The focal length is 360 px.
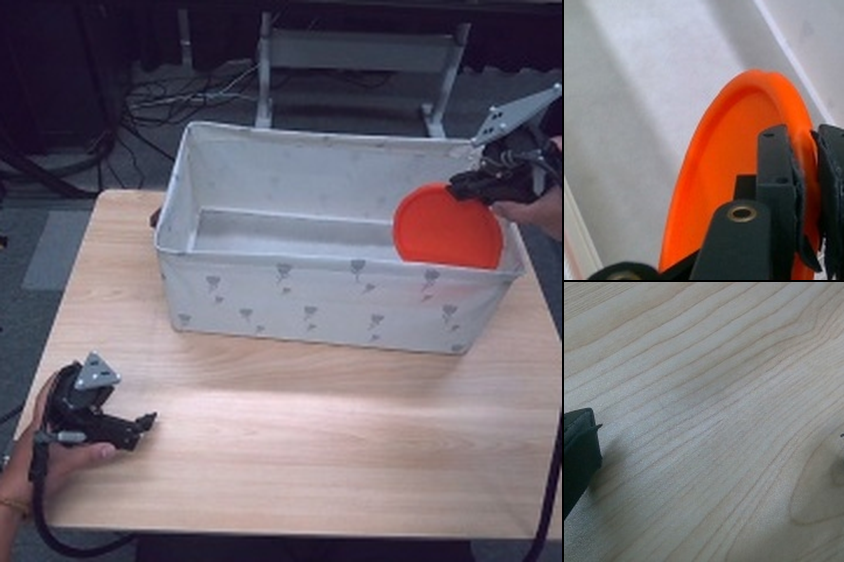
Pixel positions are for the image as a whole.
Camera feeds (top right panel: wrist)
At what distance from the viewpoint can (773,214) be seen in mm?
79

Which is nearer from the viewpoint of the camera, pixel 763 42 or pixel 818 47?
pixel 818 47

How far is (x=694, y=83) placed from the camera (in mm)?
387

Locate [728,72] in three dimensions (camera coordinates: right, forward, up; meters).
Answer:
(0.028, 0.397, 0.075)

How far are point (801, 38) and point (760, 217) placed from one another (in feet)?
1.169

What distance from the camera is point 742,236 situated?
66 mm

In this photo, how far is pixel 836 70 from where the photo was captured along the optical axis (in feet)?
1.178

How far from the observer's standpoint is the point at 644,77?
0.383 meters

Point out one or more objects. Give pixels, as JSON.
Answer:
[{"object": "plate", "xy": [730, 171]}]

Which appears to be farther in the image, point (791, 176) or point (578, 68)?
point (578, 68)

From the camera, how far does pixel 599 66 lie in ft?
1.247

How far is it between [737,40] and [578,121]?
0.187 metres

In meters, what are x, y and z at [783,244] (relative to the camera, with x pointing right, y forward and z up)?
(0.018, 0.079, -0.023)

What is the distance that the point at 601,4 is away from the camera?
0.402 m

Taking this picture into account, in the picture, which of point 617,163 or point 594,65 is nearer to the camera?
point 617,163

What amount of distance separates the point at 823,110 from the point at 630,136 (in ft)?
0.684

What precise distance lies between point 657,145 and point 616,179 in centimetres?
4.9

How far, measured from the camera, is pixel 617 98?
373mm
